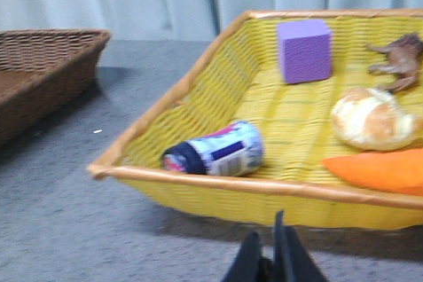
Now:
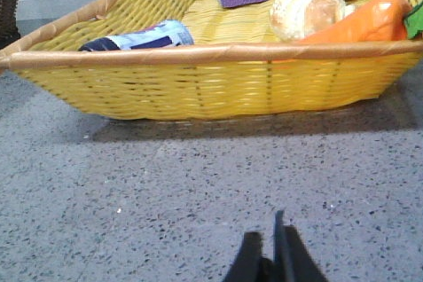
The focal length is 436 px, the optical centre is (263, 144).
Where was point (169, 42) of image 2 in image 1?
[243, 146]
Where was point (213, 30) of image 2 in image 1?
[274, 109]
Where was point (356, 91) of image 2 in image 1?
[408, 224]
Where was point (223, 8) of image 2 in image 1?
[286, 84]
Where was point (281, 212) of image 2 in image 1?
out of view
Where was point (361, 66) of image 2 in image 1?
[416, 213]
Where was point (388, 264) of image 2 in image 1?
out of view
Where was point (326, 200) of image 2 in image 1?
out of view
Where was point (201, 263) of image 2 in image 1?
out of view
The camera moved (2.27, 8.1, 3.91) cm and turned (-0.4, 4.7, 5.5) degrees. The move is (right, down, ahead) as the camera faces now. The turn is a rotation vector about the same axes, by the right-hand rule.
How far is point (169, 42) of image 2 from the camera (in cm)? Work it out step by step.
Same point in image 1: (243, 146)
Lens distortion: small
Without the rotation = (243, 146) rotated by (0.4, -4.7, -5.5) degrees = (207, 147)
Parallax in y = 147 - 42 = 105 px
Pixels from centre = 147 - 144 = 3 px
Depth = (focal length · move down - pixels from centre · move ahead) / parallax = (436 · 8.1 - 3 · 3.91) / 105 = (3531.6 - 11.73) / 105 = 3519.87 / 105 = 33.5 cm
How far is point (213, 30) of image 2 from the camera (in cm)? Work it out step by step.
Same point in image 1: (274, 109)
Lens distortion: small
Without the rotation = (274, 109) rotated by (0.4, -4.7, -5.5) degrees = (235, 107)
Parallax in y = 107 - 30 = 77 px
Pixels from centre = 107 - 144 = -37 px
Depth = (focal length · move down - pixels from centre · move ahead) / parallax = (436 · 8.1 - (-37) · 3.91) / 77 = (3531.6 - (-144.67)) / 77 = 3676.27 / 77 = 47.7 cm
